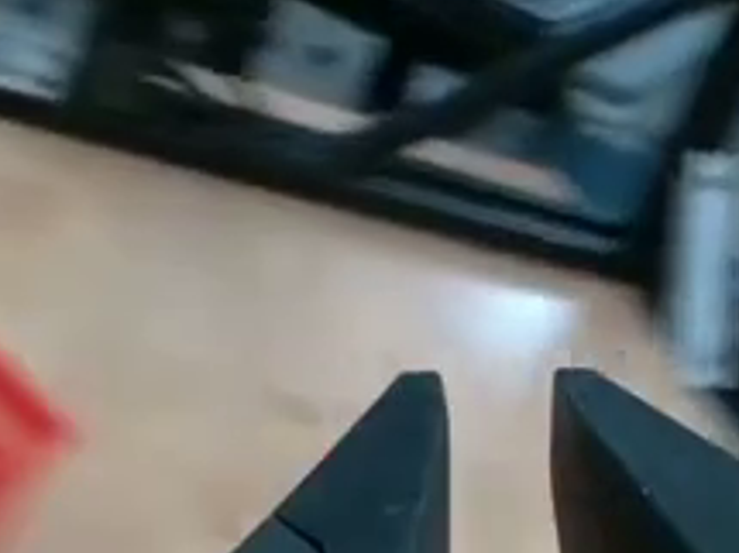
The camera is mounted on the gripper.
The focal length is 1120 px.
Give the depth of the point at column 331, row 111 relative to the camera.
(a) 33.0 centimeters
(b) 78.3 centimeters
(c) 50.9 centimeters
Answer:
(b)
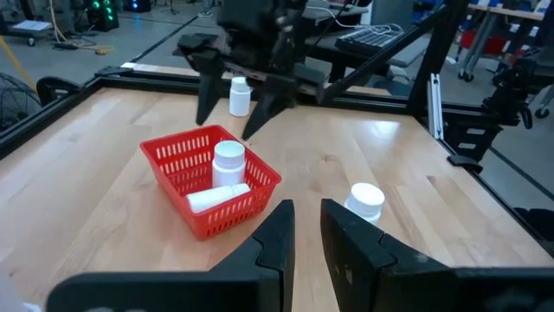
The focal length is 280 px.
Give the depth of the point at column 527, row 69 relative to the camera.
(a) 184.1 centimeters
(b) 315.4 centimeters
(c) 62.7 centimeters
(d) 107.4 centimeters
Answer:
(c)
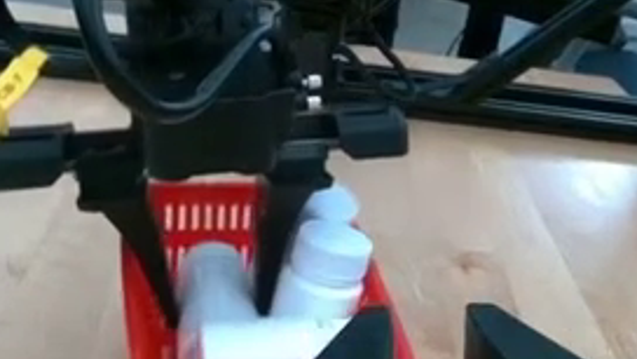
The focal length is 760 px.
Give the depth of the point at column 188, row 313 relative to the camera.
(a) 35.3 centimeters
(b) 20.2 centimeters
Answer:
(a)
